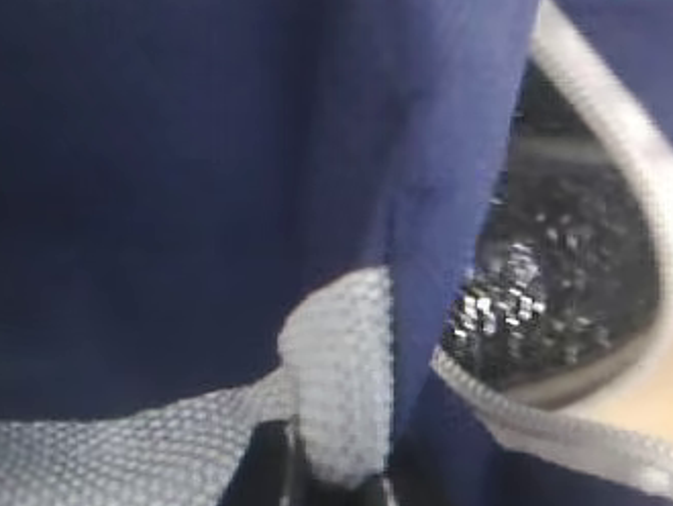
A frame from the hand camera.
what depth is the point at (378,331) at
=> The depth is 10.6 centimeters.
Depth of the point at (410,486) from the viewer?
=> It's 10.0 centimeters away.
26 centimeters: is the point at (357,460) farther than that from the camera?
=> no
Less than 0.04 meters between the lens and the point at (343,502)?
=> no
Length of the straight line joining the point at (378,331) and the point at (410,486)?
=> Somewhere around 1.6 centimeters.
